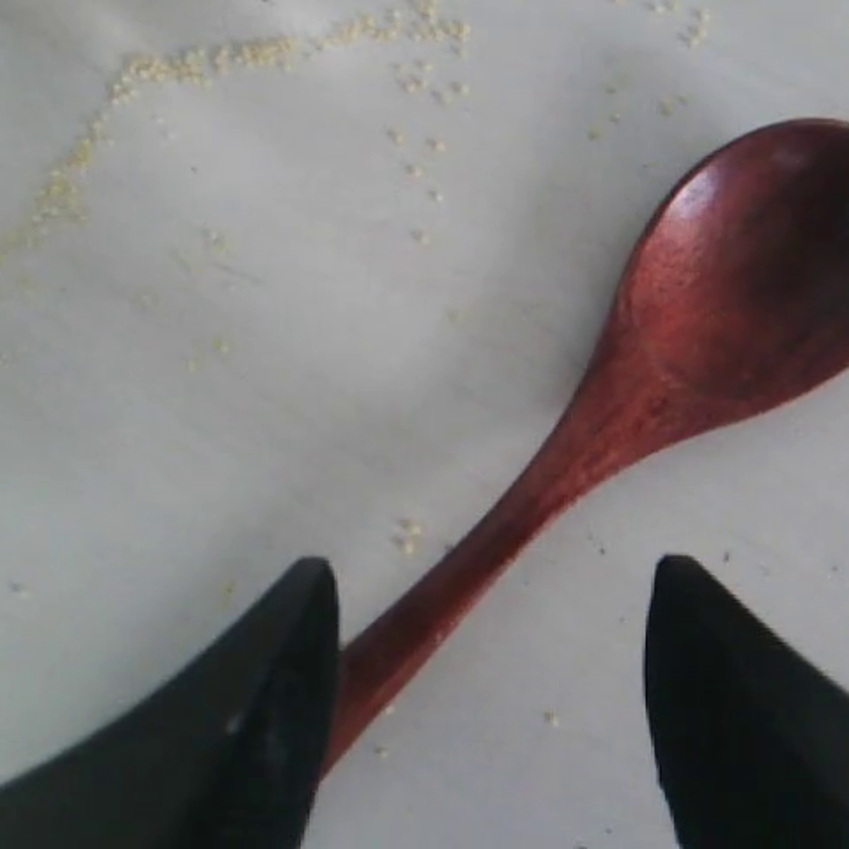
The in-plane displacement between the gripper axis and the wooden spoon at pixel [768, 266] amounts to 0.048 m right and 0.038 m up.
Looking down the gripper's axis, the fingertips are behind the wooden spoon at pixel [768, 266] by 0.048 m.
